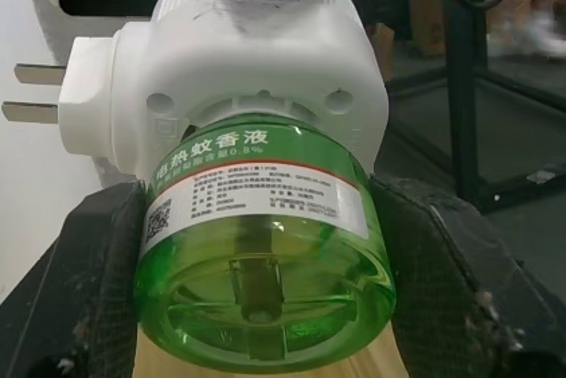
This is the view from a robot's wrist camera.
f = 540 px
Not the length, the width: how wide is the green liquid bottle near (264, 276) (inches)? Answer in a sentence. The estimated width of the green liquid bottle near (264, 276) is 1.5 inches.
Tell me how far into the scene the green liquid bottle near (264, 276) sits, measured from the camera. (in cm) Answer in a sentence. In this image, the depth of the green liquid bottle near (264, 276) is roughly 7.6 centimetres.
